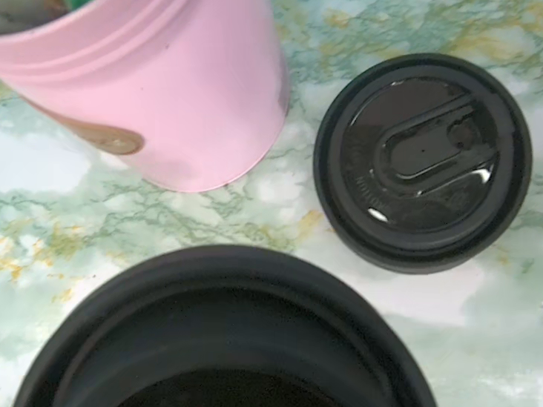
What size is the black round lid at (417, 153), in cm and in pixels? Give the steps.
Physical size: about 8.4 cm
Edges: (368, 69), (476, 253)
Size in pixels = sqrt((476 - 368)^2 + (253 - 69)^2) = 213 px
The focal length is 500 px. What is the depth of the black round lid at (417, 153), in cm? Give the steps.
Depth = focal length * physical size / size in pixels = 500 * 8.4 / 213 = 19.7 cm
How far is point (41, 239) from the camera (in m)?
0.283
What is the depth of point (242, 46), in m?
0.179
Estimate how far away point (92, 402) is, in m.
0.081
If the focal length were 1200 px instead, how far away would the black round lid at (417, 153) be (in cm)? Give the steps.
Depth = focal length * physical size / size in pixels = 1200 * 8.4 / 213 = 47.3 cm
